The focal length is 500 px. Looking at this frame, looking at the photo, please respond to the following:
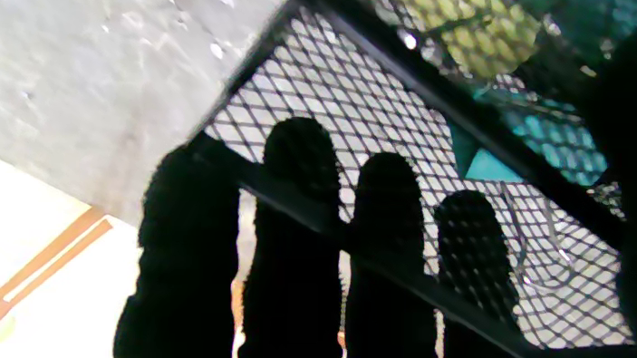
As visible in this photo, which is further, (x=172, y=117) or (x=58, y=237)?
(x=58, y=237)

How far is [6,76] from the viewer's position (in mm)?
313

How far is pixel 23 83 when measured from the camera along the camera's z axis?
1.023 feet

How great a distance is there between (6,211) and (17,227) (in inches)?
0.57

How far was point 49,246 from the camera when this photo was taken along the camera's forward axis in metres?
0.426

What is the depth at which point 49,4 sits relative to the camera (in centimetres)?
24.0

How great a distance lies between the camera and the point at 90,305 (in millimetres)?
420

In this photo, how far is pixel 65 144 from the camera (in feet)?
1.182

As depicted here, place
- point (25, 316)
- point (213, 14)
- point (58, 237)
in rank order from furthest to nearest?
point (58, 237), point (25, 316), point (213, 14)

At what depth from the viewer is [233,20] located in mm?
203

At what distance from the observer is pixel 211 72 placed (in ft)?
0.772

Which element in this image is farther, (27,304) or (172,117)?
(27,304)

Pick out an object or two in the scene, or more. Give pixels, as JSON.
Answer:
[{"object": "wire clip", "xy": [535, 248]}]

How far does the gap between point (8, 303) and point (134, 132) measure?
0.185m

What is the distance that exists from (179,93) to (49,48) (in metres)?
0.070

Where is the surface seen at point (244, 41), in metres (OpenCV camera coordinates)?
(-0.029, -0.057, 0.210)

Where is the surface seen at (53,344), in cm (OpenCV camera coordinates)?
(-19.2, 12.2, 39.5)

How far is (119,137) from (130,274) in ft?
0.535
